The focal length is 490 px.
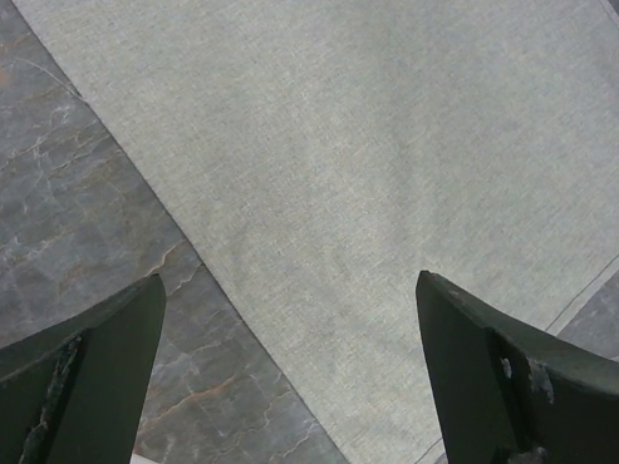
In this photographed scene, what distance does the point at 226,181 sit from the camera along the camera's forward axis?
0.37 meters

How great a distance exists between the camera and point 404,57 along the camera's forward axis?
0.43 meters

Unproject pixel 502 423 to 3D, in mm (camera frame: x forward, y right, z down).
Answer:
(90, 35, 34)

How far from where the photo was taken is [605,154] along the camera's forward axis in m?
0.48

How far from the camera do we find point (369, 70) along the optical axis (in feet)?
1.37

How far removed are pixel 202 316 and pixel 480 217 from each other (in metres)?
0.25

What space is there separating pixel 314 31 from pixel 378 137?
10.3 centimetres

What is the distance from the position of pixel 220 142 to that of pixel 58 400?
0.991 feet

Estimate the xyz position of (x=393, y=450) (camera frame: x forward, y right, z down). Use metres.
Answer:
(0.375, 0.063, 0.166)

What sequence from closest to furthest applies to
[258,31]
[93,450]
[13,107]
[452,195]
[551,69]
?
[93,450] < [13,107] < [258,31] < [452,195] < [551,69]

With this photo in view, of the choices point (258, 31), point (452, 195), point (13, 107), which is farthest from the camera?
point (452, 195)

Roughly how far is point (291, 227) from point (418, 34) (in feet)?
0.70

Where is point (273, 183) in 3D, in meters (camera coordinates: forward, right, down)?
(0.376, -0.028, -0.037)

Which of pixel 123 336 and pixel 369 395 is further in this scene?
pixel 369 395

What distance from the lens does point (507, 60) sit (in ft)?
1.52

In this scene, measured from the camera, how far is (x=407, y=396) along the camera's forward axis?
383mm

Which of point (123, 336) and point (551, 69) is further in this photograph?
point (551, 69)

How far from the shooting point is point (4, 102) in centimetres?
32.9

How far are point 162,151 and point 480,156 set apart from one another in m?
0.27

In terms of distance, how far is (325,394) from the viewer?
0.36 meters

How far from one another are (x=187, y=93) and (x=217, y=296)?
0.15 m

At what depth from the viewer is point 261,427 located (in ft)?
1.15
